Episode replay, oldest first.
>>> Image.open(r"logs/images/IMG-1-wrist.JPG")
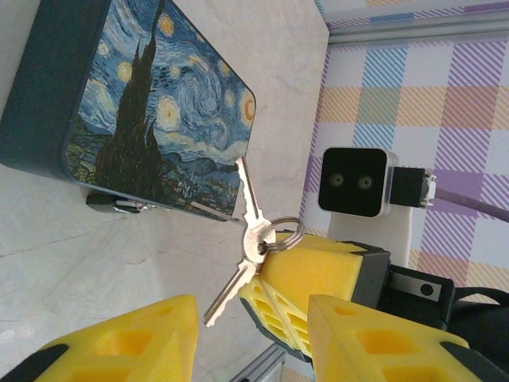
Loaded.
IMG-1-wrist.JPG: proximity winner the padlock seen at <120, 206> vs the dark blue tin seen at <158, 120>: The dark blue tin
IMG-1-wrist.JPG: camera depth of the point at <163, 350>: 2.4 inches
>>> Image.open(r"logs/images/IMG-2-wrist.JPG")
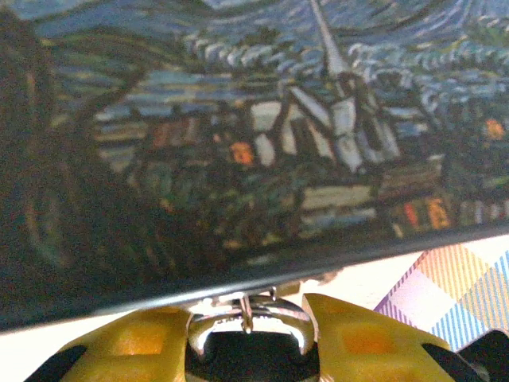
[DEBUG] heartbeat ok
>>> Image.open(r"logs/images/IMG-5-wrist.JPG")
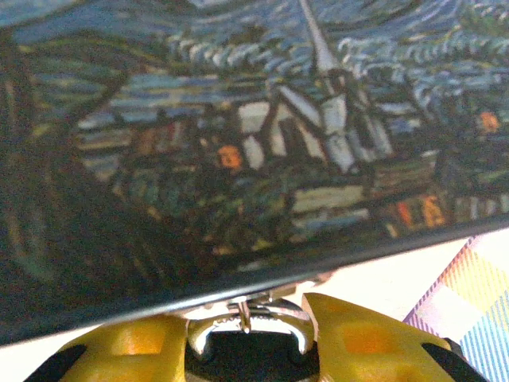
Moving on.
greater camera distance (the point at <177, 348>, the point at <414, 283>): The point at <414, 283>
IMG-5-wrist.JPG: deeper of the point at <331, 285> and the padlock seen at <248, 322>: The point at <331, 285>
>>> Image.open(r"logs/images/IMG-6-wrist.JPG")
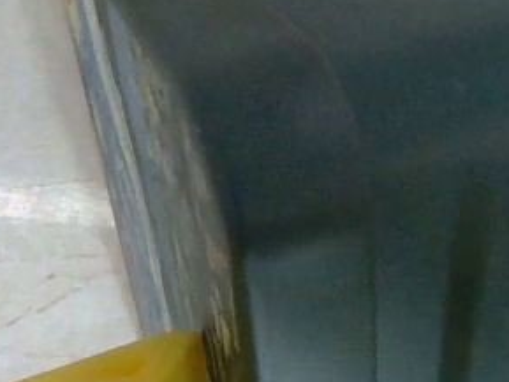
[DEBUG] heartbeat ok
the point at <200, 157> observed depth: 2.7 inches
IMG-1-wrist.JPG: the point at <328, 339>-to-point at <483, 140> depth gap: 21.4 inches
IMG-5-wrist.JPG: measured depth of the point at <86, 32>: 3.1 inches
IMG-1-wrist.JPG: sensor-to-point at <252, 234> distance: 4.4 inches
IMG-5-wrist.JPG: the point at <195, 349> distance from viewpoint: 2.5 inches
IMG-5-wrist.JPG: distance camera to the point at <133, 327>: 2.6 inches
